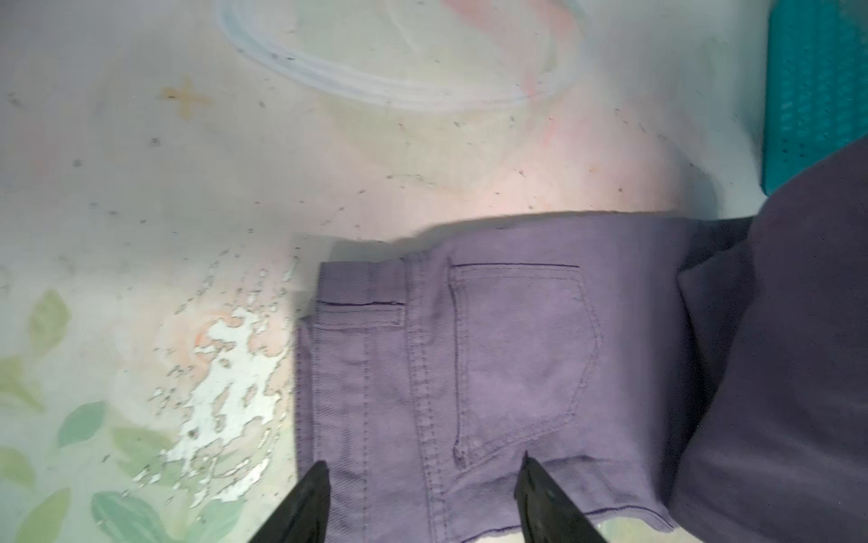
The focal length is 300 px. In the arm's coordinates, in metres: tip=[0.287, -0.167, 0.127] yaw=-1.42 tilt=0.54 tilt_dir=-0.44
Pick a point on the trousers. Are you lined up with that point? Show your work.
Trousers: pixel (357, 399)
Going straight down, the gripper lands at: (374, 376)
Error right in the picture ≈ -0.010 m
Error up in the picture ≈ -0.011 m
Picture right, in the arm's axes = (cos(yaw), sin(yaw)) = (cos(-1.42), sin(-1.42)) = (0.150, -0.989)
Picture up, in the arm's axes = (-sin(yaw), cos(yaw)) = (0.989, 0.150)
Move = error right · picture right + error up · picture up = -0.010 · (0.150, -0.989) + (-0.011) · (0.989, 0.150) = (-0.012, 0.008) m
Goal = tip + move = (0.287, -0.167) + (-0.012, 0.008) = (0.275, -0.159) m
Length of the move = √((-0.012)² + 0.008²) = 0.014 m
Lined up (within 0.02 m)? 0.014 < 0.02, so yes
